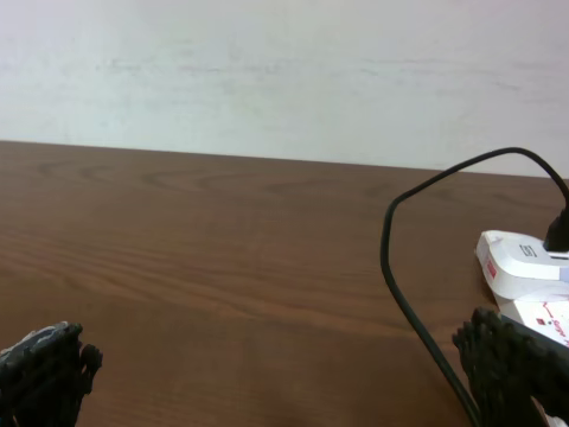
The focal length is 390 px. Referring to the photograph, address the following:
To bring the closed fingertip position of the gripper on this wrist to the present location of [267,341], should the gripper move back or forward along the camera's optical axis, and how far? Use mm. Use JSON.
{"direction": "forward", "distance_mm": 213}

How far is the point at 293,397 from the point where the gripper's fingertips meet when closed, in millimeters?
196

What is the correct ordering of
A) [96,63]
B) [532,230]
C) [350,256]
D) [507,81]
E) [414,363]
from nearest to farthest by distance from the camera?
[414,363] < [350,256] < [532,230] < [507,81] < [96,63]

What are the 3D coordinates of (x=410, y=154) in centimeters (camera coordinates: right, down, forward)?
(18.9, -8.8, 59.1)

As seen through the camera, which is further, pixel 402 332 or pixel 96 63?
pixel 96 63

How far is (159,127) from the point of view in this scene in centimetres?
63.0

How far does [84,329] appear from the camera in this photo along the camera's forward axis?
317 mm

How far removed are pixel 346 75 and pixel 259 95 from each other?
5.13 inches

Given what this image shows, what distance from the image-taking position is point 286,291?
1.179 ft

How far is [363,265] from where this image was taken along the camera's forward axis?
392 mm

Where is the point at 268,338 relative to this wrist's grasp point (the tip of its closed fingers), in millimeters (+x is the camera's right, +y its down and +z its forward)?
(-7, 66, 216)

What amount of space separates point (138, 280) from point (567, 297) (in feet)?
1.214

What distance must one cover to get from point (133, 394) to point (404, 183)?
16.79 inches

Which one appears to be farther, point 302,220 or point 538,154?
point 538,154

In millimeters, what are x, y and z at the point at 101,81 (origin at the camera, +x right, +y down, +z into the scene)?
(-300, -216, 607)

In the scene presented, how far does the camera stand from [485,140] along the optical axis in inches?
22.31

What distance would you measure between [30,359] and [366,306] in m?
0.300

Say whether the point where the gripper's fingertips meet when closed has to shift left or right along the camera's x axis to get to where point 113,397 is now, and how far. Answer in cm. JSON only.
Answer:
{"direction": "left", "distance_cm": 11.5}

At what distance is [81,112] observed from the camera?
0.643 m

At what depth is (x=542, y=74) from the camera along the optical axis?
51.6 centimetres

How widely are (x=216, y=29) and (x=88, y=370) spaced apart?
53.8 cm

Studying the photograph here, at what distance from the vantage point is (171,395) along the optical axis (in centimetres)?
26.6

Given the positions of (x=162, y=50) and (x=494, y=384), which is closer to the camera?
(x=494, y=384)

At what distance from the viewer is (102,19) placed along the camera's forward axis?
55.9 cm

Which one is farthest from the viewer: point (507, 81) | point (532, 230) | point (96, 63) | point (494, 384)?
point (96, 63)

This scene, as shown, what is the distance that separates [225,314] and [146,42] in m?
0.445

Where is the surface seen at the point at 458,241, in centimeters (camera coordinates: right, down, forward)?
(18.6, 3.0, 42.6)
